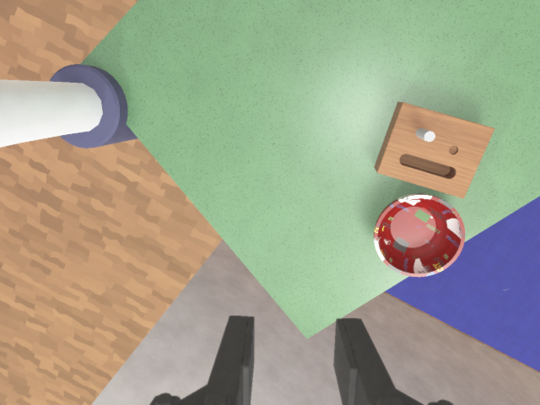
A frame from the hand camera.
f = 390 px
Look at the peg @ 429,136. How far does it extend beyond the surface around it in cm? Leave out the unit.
4
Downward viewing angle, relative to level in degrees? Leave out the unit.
73
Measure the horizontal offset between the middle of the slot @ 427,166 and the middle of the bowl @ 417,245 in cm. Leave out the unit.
7
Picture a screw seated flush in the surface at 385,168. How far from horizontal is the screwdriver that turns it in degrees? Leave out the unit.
89
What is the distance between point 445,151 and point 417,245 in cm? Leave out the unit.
11
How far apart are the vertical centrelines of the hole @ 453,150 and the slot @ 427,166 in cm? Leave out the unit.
3
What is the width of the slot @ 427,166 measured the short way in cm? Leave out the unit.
1
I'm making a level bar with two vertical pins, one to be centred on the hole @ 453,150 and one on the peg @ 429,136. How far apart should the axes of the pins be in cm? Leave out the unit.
3
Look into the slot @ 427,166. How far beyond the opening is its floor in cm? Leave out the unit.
2
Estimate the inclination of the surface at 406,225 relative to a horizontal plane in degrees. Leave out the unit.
0
